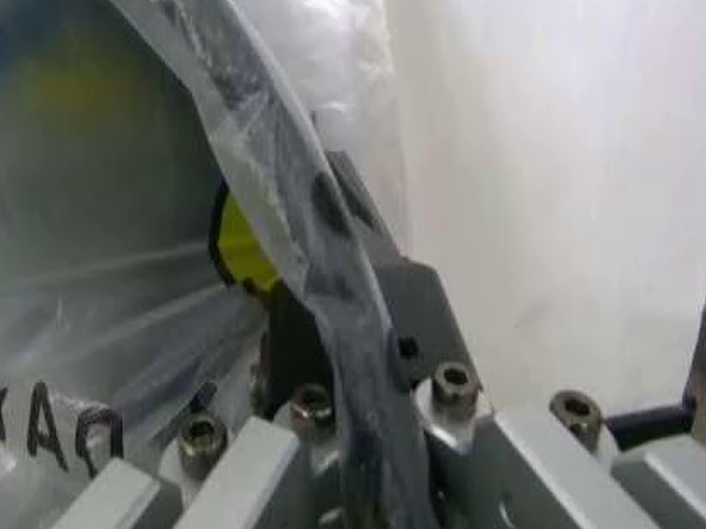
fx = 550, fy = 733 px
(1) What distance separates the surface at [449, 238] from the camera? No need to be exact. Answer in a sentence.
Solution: The surface at [449, 238] has a depth from the camera of 0.46 m.
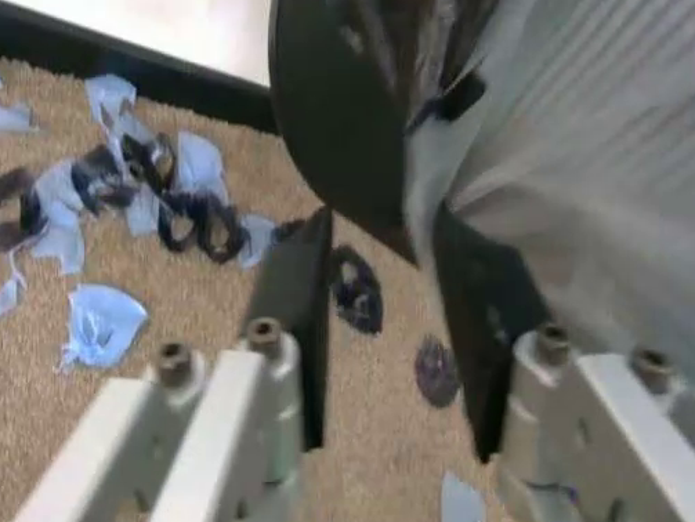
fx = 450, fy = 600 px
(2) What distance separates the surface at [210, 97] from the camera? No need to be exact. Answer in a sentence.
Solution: The surface at [210, 97] has a depth from the camera of 0.48 m.
